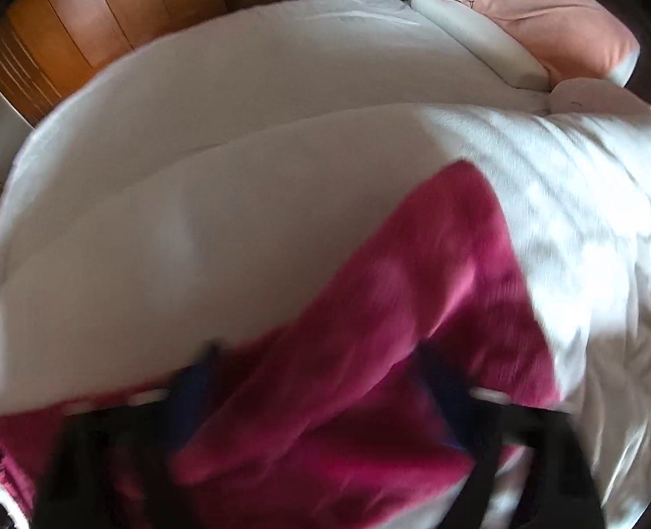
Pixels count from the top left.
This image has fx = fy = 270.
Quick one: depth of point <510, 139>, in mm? 157 mm
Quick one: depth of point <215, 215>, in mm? 156 mm
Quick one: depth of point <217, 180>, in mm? 163 mm
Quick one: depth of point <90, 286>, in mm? 149 mm
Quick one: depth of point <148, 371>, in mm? 129 mm
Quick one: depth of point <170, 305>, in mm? 144 mm
